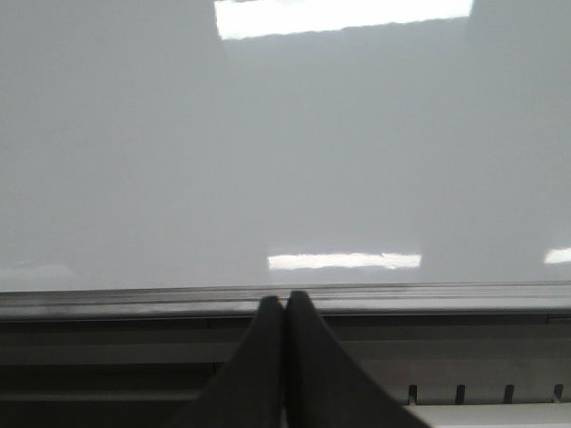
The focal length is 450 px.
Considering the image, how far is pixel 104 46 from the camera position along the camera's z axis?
35.2 cm

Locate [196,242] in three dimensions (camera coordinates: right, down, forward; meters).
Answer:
(-0.065, 0.020, 0.330)

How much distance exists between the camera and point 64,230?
1.122 ft

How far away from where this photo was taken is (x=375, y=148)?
0.322 metres

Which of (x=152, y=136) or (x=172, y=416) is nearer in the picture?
(x=152, y=136)

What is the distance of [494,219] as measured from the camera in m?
0.311

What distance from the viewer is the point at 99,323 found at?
333 mm

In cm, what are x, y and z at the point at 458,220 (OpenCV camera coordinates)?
(12.0, 0.5, 31.3)

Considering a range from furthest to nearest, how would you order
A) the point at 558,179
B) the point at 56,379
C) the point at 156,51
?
the point at 56,379
the point at 156,51
the point at 558,179

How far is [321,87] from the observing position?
1.080 ft

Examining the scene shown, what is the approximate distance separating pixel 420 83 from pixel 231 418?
0.301 metres

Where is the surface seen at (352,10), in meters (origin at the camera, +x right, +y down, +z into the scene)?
(0.048, -0.146, 0.324)

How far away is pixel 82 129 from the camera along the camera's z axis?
350 mm

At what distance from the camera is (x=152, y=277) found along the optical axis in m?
0.331

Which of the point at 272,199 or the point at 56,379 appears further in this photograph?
the point at 56,379

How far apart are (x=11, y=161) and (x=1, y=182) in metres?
0.017

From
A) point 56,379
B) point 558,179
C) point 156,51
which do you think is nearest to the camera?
point 558,179

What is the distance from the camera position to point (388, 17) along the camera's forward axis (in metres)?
0.322

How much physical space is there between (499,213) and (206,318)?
0.219 metres

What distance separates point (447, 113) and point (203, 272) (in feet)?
0.679

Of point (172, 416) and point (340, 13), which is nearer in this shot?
point (340, 13)

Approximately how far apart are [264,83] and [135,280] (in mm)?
174

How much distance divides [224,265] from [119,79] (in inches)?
6.53
